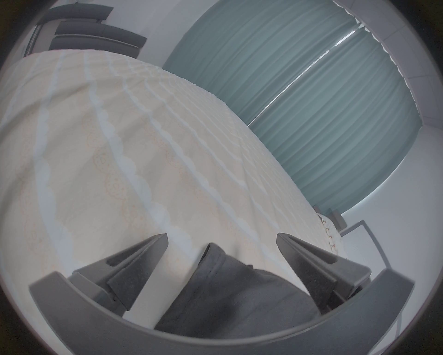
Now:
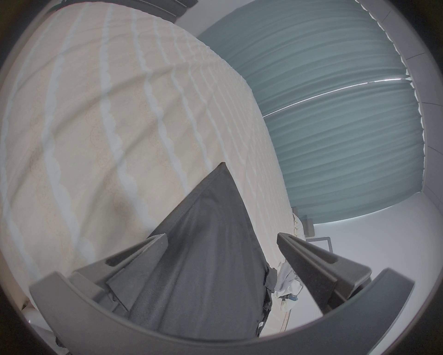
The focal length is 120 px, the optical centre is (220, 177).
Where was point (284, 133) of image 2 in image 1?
[275, 134]
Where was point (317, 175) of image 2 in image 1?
[325, 163]
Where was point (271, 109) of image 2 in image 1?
[252, 116]
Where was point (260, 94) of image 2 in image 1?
[236, 105]
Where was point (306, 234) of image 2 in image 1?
[339, 228]
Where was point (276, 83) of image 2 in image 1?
[247, 88]
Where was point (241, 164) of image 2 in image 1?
[239, 188]
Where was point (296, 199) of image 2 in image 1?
[313, 197]
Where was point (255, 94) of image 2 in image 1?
[231, 107]
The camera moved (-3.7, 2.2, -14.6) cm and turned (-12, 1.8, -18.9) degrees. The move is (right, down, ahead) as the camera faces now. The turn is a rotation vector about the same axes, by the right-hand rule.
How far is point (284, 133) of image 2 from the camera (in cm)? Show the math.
Match in image 1: (275, 134)
Lens distortion: too large to triangulate
Depth ≈ 127.2 cm
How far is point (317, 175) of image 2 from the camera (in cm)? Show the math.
Match in image 1: (325, 163)
Lens distortion: too large to triangulate
Depth ≈ 125.5 cm
